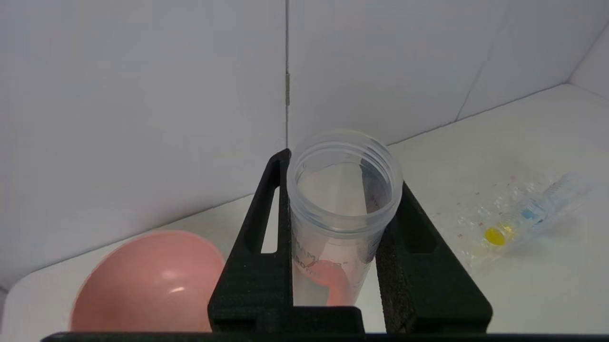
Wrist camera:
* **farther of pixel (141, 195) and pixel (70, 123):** pixel (141, 195)
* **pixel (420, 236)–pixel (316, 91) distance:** 35 cm
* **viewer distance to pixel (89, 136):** 31 cm
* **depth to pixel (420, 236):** 9 cm
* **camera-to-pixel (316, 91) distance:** 42 cm
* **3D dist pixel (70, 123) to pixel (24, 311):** 25 cm
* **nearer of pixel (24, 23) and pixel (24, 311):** pixel (24, 23)
